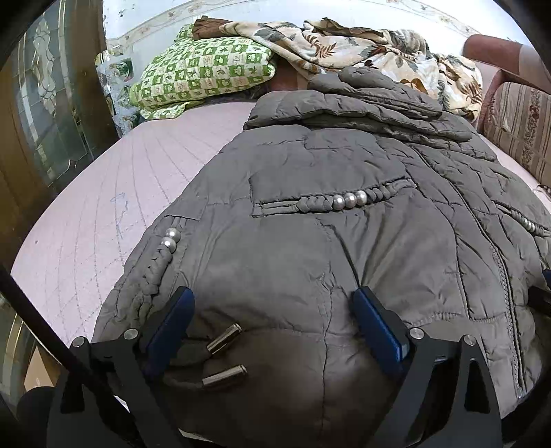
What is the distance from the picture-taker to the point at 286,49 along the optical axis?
1.461 ft

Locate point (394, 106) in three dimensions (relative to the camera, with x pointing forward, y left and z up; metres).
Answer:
(0.251, -0.188, 0.193)

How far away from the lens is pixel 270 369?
7.9 cm

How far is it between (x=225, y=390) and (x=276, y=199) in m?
0.126

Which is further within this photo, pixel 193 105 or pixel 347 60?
pixel 193 105

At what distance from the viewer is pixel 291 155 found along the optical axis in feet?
0.661

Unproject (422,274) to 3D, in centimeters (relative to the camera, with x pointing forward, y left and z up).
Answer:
(9.4, -8.1, -2.4)

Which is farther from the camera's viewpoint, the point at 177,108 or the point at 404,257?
the point at 177,108

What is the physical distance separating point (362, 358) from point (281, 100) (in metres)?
0.356

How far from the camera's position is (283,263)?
0.381 ft

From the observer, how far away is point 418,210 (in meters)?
0.125

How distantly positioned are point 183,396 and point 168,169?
0.951 ft

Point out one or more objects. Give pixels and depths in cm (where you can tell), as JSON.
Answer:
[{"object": "green checked pillow", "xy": [203, 76], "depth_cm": 47.6}, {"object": "large grey quilted jacket", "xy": [327, 214], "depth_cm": 14.3}, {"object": "dark glass-panelled door", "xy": [45, 103]}, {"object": "pink quilted bedspread", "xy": [103, 221], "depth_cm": 20.1}]

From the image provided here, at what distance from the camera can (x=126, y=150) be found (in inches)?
16.35

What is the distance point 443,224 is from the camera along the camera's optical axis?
0.113m

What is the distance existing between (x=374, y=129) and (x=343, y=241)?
23.8cm

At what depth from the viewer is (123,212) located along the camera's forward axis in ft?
0.681

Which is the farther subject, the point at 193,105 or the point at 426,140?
the point at 193,105
